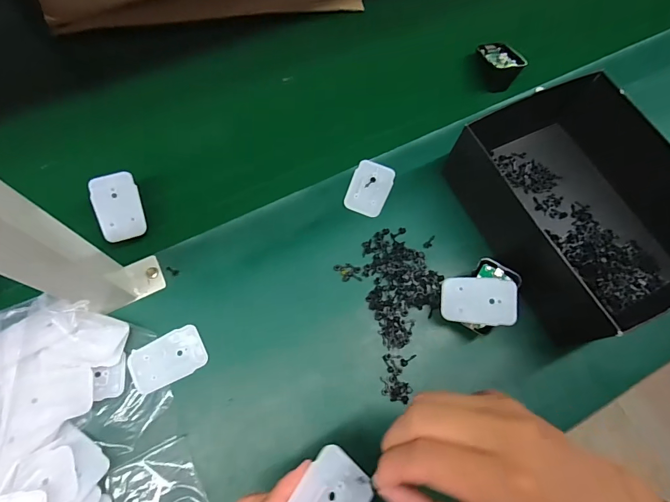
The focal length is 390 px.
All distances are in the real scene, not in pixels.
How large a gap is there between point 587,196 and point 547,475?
37.8 centimetres

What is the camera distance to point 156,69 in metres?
0.531

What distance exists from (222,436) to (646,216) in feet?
1.634

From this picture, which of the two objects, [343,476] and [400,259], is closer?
[343,476]

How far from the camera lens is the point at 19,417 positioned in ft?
1.077

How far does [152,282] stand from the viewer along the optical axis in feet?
1.299

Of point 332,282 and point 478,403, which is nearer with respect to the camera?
point 478,403

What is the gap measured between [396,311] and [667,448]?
4.254 ft

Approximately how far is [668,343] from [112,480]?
1.815 feet

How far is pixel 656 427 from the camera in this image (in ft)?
3.828

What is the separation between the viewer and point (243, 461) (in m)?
0.344

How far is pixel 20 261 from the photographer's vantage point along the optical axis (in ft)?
0.894

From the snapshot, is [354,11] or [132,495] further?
[354,11]

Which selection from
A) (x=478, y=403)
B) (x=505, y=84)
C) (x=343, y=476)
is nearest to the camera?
(x=478, y=403)

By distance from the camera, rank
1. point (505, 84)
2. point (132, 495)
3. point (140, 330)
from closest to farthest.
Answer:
1. point (132, 495)
2. point (140, 330)
3. point (505, 84)

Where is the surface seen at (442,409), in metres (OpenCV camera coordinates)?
(0.058, 0.086, 0.213)

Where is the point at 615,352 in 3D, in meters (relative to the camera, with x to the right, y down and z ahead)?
(0.274, 0.099, 0.385)

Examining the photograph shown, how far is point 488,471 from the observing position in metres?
0.185

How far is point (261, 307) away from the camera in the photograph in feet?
1.278

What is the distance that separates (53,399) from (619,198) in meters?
0.615

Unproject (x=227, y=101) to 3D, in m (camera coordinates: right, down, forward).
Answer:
(-0.153, -0.214, 0.555)

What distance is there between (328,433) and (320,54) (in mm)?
503

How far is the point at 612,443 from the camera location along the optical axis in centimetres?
106.1
